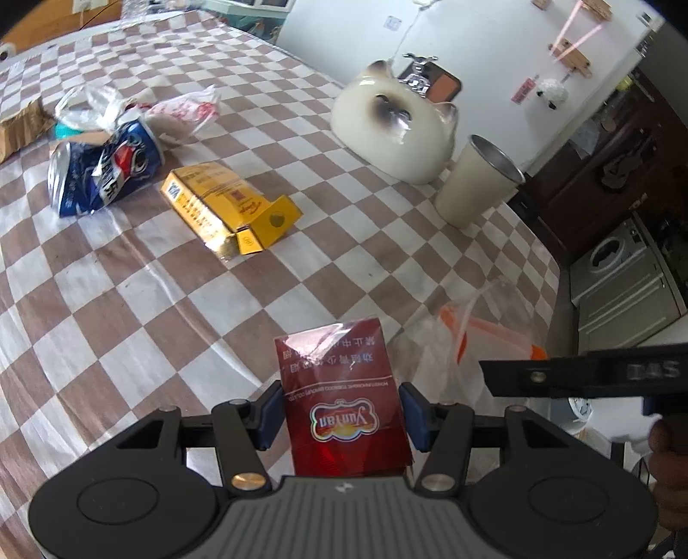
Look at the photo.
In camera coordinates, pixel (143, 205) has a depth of 21.3 cm.
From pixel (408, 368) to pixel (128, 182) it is 26.4 cm.
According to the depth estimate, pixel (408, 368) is 23.6 cm from the camera.
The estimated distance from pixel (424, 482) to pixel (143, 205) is 26.6 cm.
